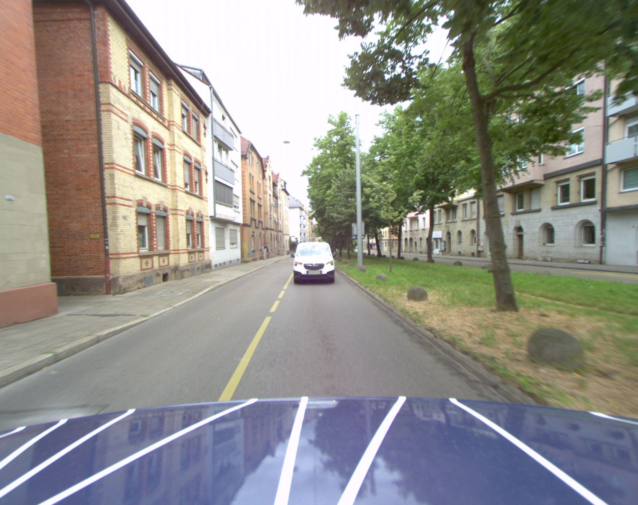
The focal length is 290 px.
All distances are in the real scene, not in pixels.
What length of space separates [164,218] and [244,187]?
16.9 meters

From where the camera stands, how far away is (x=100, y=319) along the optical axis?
709cm

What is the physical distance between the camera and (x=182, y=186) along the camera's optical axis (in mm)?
14507

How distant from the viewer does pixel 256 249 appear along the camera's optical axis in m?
33.4

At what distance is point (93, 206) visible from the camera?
31.4ft

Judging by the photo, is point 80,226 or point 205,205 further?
point 205,205

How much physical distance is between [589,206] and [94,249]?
27.8 metres

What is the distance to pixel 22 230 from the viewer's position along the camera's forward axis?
6149 millimetres

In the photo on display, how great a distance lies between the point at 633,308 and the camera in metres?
5.94

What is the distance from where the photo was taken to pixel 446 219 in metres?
40.8

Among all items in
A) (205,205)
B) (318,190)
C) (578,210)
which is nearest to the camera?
(205,205)

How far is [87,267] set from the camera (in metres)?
9.68

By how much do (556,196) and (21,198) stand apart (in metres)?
29.7

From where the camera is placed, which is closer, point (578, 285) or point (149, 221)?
point (578, 285)

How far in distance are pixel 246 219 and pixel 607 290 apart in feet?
87.6

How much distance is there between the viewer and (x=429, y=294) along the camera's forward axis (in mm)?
8363

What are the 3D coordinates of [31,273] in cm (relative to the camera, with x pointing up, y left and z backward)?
(-48, 666, -636)

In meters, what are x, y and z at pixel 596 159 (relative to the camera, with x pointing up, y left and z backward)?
(5.95, -17.76, -19.46)

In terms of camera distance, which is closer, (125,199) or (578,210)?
(125,199)

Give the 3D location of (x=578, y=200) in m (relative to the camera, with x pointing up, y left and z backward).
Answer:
(3.60, -17.85, -20.85)

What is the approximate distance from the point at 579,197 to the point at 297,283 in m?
21.3

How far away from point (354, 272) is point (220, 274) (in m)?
8.16

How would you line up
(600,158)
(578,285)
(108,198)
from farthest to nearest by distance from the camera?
(600,158) → (108,198) → (578,285)
